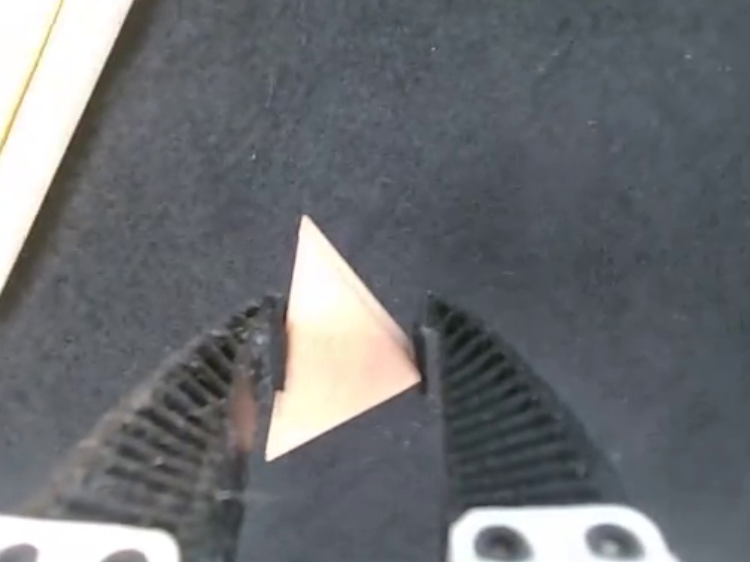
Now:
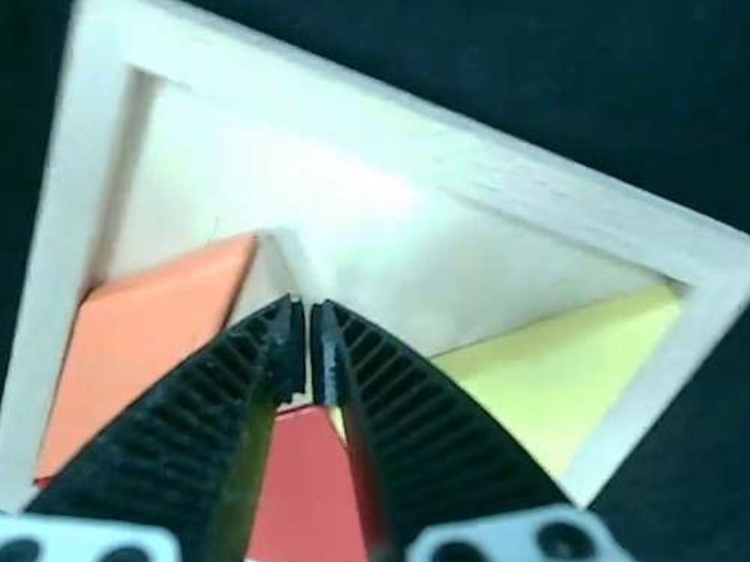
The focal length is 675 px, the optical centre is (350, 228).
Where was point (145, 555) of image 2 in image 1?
on the gripper
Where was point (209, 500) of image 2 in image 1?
on the gripper
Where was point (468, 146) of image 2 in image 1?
out of view
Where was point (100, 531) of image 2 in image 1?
on the gripper
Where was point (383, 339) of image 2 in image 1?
on the gripper
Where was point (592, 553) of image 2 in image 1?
on the gripper
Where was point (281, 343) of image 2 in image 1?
on the gripper
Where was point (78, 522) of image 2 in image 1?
on the gripper
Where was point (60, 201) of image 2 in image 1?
out of view
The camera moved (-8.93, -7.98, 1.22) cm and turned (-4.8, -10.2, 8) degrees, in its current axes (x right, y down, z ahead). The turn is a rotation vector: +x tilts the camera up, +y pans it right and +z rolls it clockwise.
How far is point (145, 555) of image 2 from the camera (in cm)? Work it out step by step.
Same point in image 1: it moves with the camera, so can't triangulate
Estimated depth ≈ 7.4 cm
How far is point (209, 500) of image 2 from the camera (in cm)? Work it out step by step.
Same point in image 1: it moves with the camera, so can't triangulate
Estimated depth ≈ 8.3 cm
